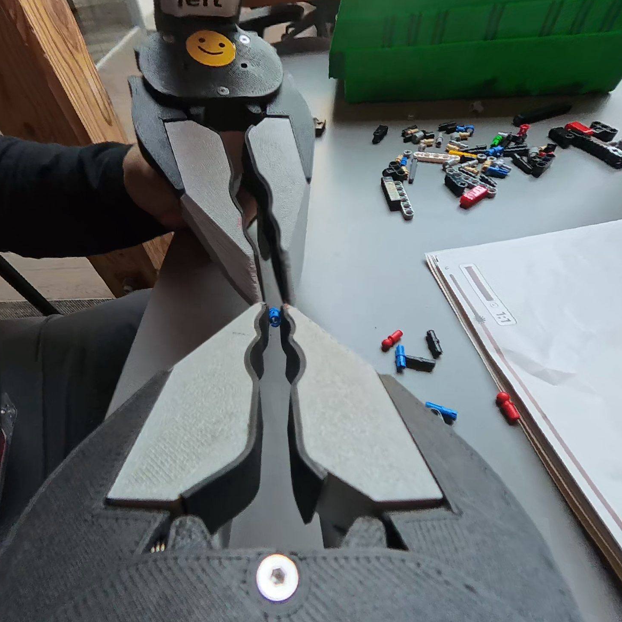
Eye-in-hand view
Does the spot at pixel <470, 271> or the blue pin at pixel <274, 315> sit farther from the camera?
spot at pixel <470, 271>
What depth does the camera see the spot at pixel <358, 153> at, in millimeters? Leave out the unit.
357
Compute the depth of the spot at pixel <573, 266> in camera coordinates. (in millimeters) Leave out the unit.
249
Distance, the blue pin at pixel <274, 315> to the manual at pixel <576, 374>, in millimeters? Leave out the unit.
166
